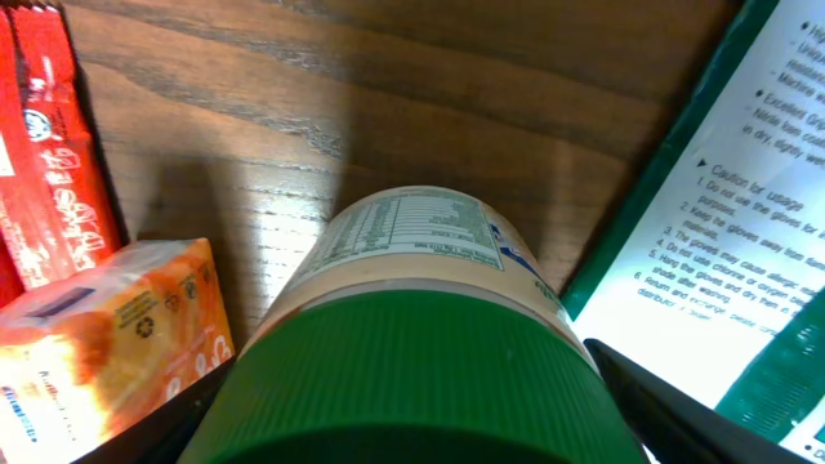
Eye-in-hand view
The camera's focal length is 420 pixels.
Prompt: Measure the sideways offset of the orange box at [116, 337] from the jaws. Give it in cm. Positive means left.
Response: 6.1

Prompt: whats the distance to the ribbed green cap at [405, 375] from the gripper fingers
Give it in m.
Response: 0.044

